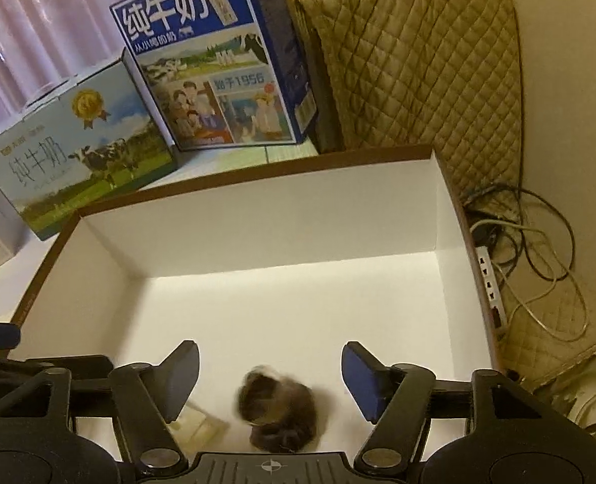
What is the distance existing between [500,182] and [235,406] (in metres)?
0.730

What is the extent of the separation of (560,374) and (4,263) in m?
0.982

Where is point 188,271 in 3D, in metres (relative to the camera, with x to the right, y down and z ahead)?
(-0.117, 0.031, 0.391)

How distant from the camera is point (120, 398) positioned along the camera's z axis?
2.90 inches

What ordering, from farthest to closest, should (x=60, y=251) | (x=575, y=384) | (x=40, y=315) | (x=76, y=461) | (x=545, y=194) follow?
(x=545, y=194) → (x=575, y=384) → (x=60, y=251) → (x=40, y=315) → (x=76, y=461)

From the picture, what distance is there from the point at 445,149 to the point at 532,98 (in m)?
0.228

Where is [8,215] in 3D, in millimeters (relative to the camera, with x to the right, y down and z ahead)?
(-536, -56, 555)

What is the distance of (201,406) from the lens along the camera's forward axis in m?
0.286

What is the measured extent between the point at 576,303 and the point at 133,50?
2.844 ft

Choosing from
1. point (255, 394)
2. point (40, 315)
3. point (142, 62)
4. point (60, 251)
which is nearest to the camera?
point (255, 394)

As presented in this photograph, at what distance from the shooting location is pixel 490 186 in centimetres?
74.5

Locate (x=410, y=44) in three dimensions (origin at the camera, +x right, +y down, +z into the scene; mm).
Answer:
(189, -323, 542)

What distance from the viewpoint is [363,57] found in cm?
55.0

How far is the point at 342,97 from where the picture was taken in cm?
58.0

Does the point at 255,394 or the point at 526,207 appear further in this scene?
the point at 526,207

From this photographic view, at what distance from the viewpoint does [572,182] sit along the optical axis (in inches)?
22.95

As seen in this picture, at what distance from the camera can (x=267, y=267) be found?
0.374 m

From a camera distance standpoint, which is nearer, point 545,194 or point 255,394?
point 255,394

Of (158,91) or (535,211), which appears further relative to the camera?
(535,211)

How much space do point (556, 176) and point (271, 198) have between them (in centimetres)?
64.2

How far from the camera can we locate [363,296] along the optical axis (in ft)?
1.070

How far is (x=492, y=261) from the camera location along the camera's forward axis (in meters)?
0.671

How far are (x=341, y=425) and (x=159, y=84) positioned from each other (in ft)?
1.673
